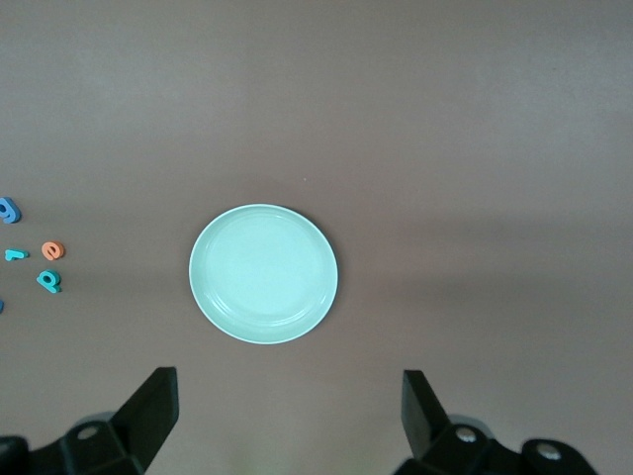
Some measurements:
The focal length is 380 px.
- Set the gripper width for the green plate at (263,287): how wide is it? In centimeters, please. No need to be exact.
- 20 cm
